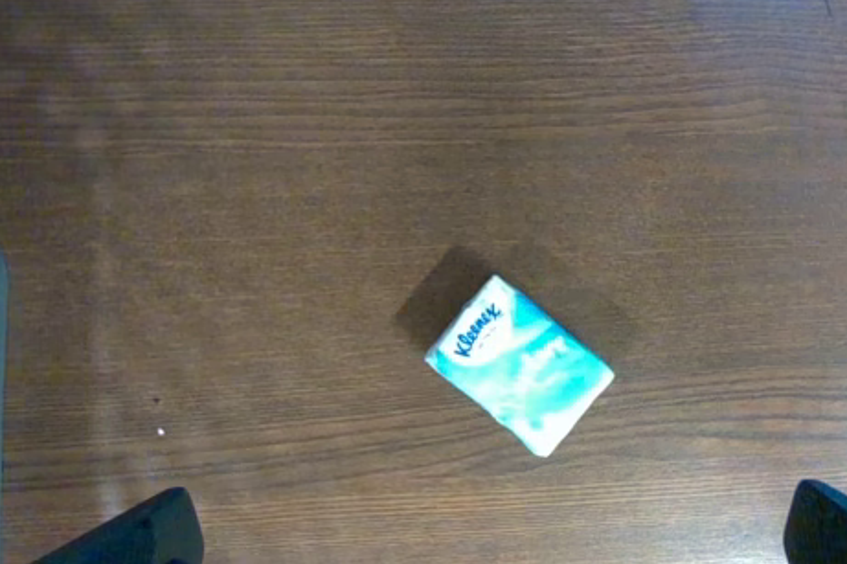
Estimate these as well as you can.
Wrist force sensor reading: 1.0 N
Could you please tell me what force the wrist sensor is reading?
The wrist force sensor is reading 1.0 N.
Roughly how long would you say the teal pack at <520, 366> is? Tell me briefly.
Around 7.2 cm, longest side.
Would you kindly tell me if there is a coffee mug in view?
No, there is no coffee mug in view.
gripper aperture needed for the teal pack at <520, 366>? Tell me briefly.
5.1 cm, roughly.
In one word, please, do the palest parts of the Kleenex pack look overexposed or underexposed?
Overexposed
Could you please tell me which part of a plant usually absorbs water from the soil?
The roots usually absorb water from the soil.
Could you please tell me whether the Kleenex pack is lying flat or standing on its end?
The Kleenex pack is lying flat.
